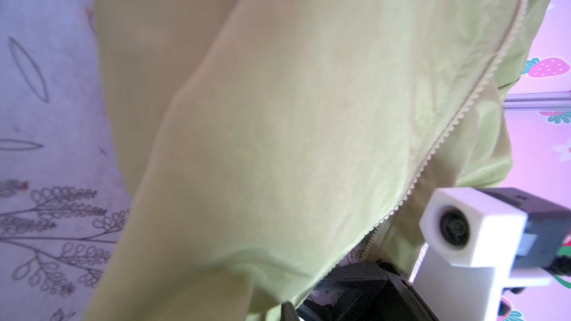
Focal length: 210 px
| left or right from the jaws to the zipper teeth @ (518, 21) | right |
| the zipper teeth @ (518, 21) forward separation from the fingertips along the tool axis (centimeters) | 4.5 |
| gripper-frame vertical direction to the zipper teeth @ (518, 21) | up |
